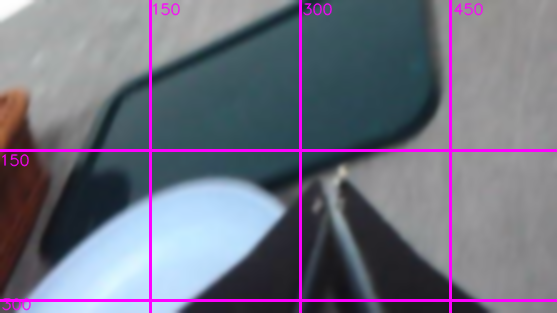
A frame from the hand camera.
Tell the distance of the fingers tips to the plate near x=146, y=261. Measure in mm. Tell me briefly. Around 221 millimetres, I'd say.
